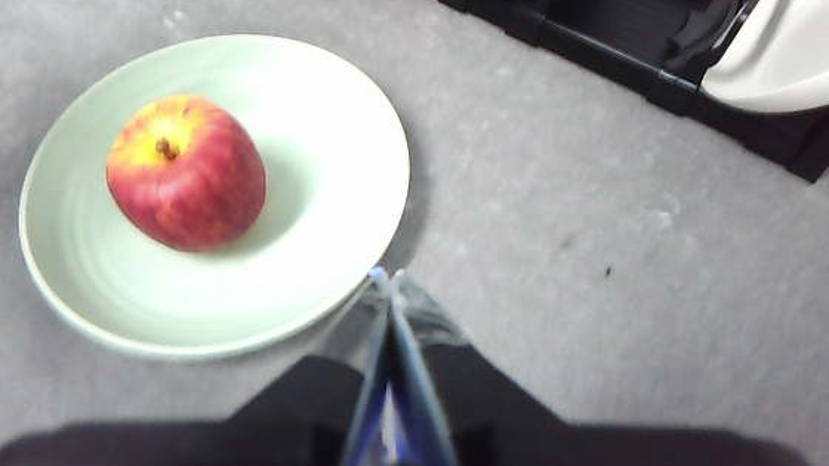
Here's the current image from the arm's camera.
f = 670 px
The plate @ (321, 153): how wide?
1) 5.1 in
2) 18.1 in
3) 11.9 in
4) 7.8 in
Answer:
4)
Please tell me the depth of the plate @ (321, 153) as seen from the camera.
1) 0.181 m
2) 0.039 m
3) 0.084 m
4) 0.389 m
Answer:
4)
